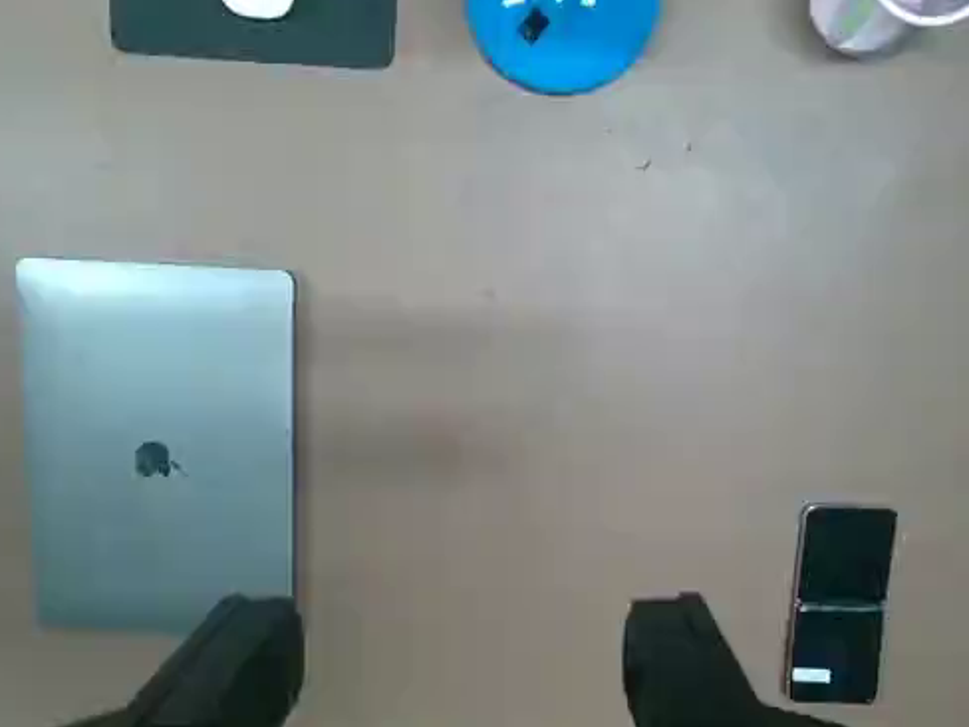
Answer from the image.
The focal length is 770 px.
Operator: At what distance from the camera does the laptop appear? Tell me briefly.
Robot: Roughly 595mm from the viewpoint.
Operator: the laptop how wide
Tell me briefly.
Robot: Probably around 216mm.
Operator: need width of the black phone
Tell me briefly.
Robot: 76mm
